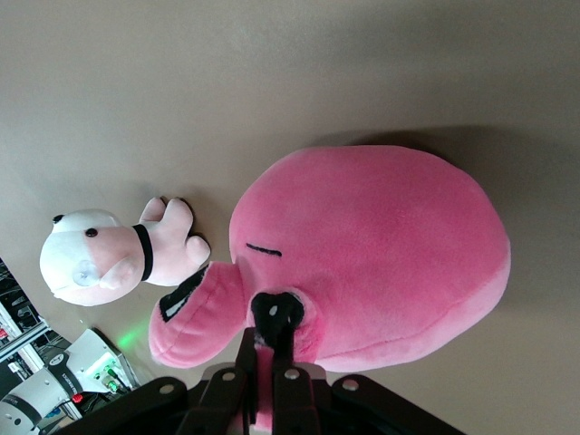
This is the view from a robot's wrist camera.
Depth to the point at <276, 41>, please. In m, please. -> 0.284 m.
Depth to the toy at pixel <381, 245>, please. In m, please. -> 0.188 m.
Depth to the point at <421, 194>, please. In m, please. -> 0.205 m.
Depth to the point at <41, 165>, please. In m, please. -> 0.690 m.
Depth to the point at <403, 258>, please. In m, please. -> 0.186 m.
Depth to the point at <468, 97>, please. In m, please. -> 0.228 m.
